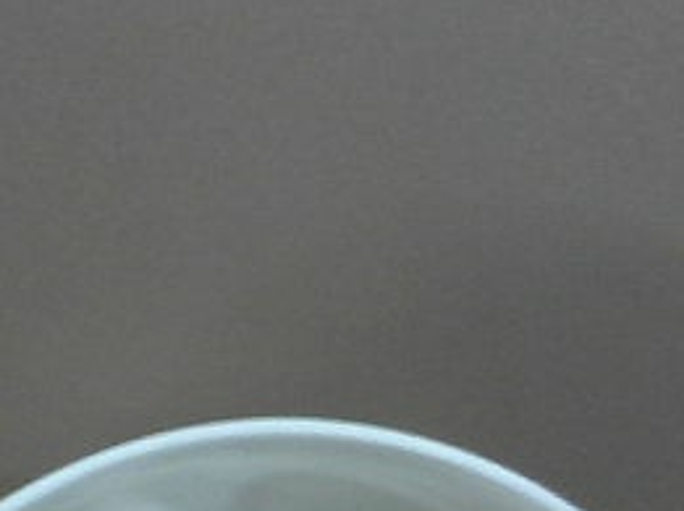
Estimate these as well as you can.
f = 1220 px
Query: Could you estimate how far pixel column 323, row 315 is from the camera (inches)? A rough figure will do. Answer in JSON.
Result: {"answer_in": 7}
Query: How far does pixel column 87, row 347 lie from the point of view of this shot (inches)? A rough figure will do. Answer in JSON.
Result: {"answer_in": 7}
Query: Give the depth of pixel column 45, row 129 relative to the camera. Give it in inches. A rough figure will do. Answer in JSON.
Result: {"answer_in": 7}
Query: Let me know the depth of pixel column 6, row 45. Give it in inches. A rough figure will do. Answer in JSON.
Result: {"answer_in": 7}
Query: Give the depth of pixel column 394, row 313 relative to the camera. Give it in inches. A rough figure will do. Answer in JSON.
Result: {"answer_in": 7}
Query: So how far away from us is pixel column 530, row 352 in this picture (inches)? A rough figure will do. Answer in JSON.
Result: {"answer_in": 8}
